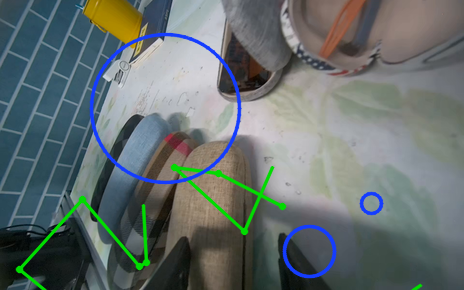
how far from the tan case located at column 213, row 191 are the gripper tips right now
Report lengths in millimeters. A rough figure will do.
31 millimetres

